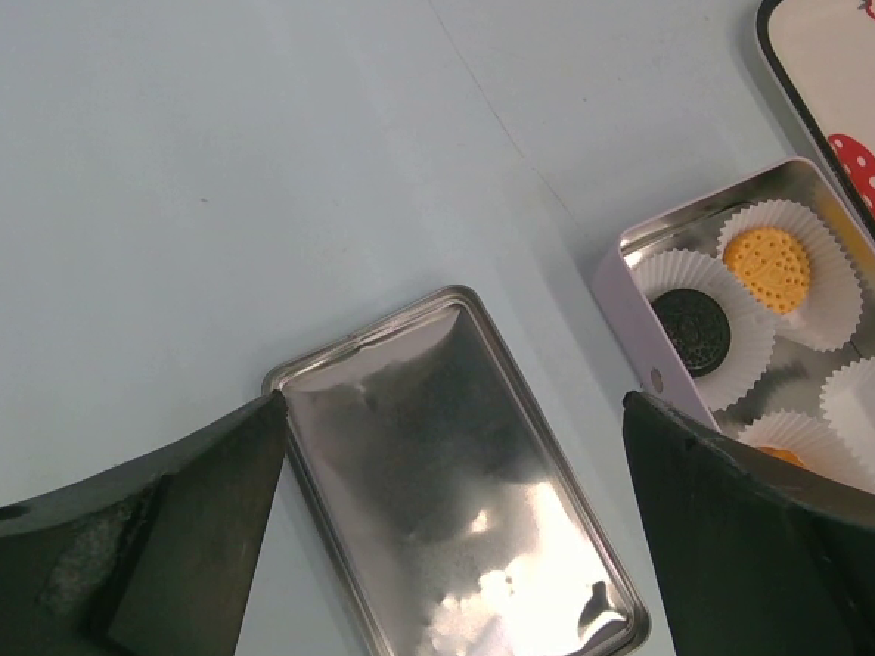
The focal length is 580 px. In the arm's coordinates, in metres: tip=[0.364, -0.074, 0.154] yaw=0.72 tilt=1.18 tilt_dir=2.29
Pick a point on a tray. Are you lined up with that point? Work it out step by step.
Tray: pixel (486, 580)
Where the gripper would land if lowered vertically: (451, 461)
Offset right in the picture ~ 0.016 m
Offset up in the picture ~ -0.055 m
Picture right, in the arm's axes = (cos(yaw), sin(yaw)) = (cos(0.72), sin(0.72)) = (0.752, 0.659)
Picture up, in the arm's axes = (-sin(yaw), cos(yaw)) = (-0.659, 0.752)
Move = offset right * picture right + offset up * picture up = 0.016 * (0.752, 0.659) + (-0.055) * (-0.659, 0.752) = (0.048, -0.031) m
New position = tip + move = (0.364, -0.074) + (0.048, -0.031) = (0.412, -0.105) m
Length of the move = sqrt(0.048**2 + (-0.031)**2) = 0.057 m
Lined up (within 0.02 m)? 0.057 >= 0.02, so no
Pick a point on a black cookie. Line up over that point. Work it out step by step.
Black cookie: pixel (692, 317)
Where the gripper would land if lowered vertically: (451, 461)
Offset right in the picture ~ 0.123 m
Offset up in the picture ~ 0.072 m
Picture right, in the arm's axes = (cos(yaw), sin(yaw)) = (cos(0.72), sin(0.72)) = (0.752, 0.659)
Picture up, in the arm's axes = (-sin(yaw), cos(yaw)) = (-0.659, 0.752)
Move = offset right * picture right + offset up * picture up = 0.123 * (0.752, 0.659) + 0.072 * (-0.659, 0.752) = (0.045, 0.135) m
New position = tip + move = (0.364, -0.074) + (0.045, 0.135) = (0.409, 0.061) m
Length of the move = sqrt(0.045**2 + 0.135**2) = 0.142 m
Lined up already (within 0.02 m)? 0.142 >= 0.02, so no
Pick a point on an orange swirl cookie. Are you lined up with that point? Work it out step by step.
Orange swirl cookie: pixel (768, 258)
Where the gripper would land if lowered vertically: (451, 461)
Offset right in the picture ~ 0.163 m
Offset up in the picture ~ 0.101 m
Picture right, in the arm's axes = (cos(yaw), sin(yaw)) = (cos(0.72), sin(0.72)) = (0.752, 0.659)
Picture up, in the arm's axes = (-sin(yaw), cos(yaw)) = (-0.659, 0.752)
Move = offset right * picture right + offset up * picture up = 0.163 * (0.752, 0.659) + 0.101 * (-0.659, 0.752) = (0.056, 0.183) m
New position = tip + move = (0.364, -0.074) + (0.056, 0.183) = (0.420, 0.109) m
Length of the move = sqrt(0.056**2 + 0.183**2) = 0.191 m
Lined up (within 0.02 m)? 0.191 >= 0.02, so no
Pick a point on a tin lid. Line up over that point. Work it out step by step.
Tin lid: pixel (843, 44)
Where the gripper would land if lowered vertically: (451, 461)
Offset right in the picture ~ 0.243 m
Offset up in the picture ~ 0.255 m
Picture right, in the arm's axes = (cos(yaw), sin(yaw)) = (cos(0.72), sin(0.72)) = (0.752, 0.659)
Picture up, in the arm's axes = (-sin(yaw), cos(yaw)) = (-0.659, 0.752)
Move = offset right * picture right + offset up * picture up = 0.243 * (0.752, 0.659) + 0.255 * (-0.659, 0.752) = (0.015, 0.352) m
New position = tip + move = (0.364, -0.074) + (0.015, 0.352) = (0.379, 0.278) m
Length of the move = sqrt(0.015**2 + 0.352**2) = 0.352 m
Lined up already (within 0.02 m)? 0.352 >= 0.02, so no
